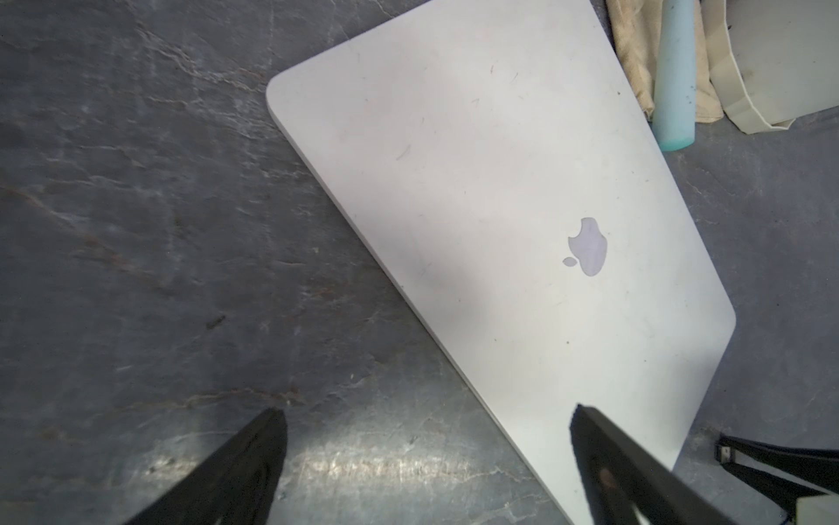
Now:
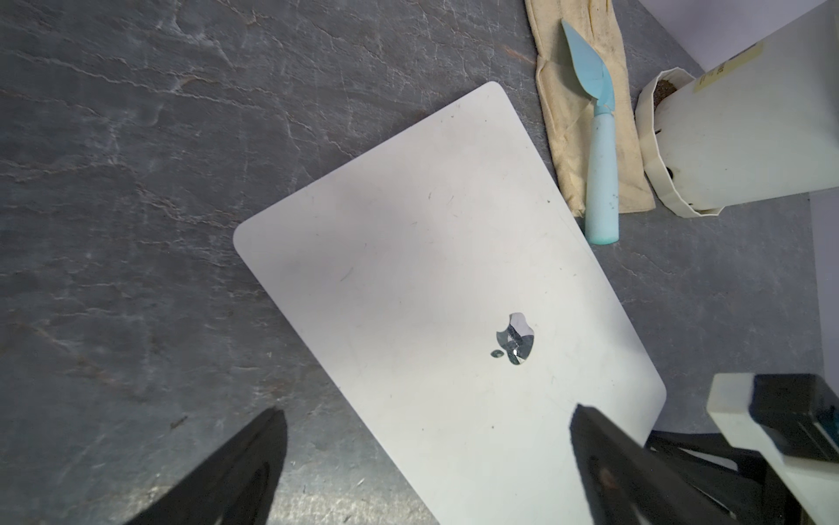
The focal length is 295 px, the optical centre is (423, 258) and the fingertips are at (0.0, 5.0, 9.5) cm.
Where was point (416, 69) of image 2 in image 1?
out of view
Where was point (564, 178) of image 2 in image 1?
[632, 70]
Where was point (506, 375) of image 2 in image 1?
[579, 286]
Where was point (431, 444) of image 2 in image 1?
[503, 358]
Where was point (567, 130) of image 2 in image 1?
[635, 14]
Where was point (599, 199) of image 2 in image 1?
[673, 93]
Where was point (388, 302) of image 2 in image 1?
[450, 192]
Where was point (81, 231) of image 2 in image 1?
[72, 76]
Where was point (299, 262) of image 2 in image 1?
[347, 131]
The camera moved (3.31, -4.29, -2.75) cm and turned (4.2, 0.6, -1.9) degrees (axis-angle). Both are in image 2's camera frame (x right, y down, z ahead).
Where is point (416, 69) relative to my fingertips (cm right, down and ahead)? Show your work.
Match in image 1: out of view, so can't triangulate
Estimated depth ≈ 21.4 cm
Right of the camera ≈ -0.5 cm
Down from the camera ≈ -12.9 cm
From the fingertips = (right, down, depth) - fingertips = (-0.5, -12.9, 21.4) - (0.0, 5.0, 9.5) = (-0.5, -17.9, 11.9) cm
Between the fingers? no
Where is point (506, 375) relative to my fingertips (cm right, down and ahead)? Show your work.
Match in image 1: (579, 286)
Lens distortion: small
Corrected for the turn = (579, 286) rotated by (-4.2, -0.6, 1.9) degrees = (575, 313)
Disparity in x = 575 - 506 = 69 px
Pixels from centre = 575 - 423 = 152 px
Depth = (focal length × move right - pixels from centre × move ahead) / disparity = (295 × 3.31 - 152 × (-2.75)) / 69 = (976.45 - (-418)) / 69 = 1394.45 / 69 = 20.2 cm
Right of the camera ≈ 5.7 cm
Down from the camera ≈ 7.4 cm
From the fingertips = (right, down, depth) - fingertips = (5.7, 7.4, 20.2) - (0.0, 5.0, 9.5) = (5.7, 2.4, 10.7) cm
Between the fingers? no
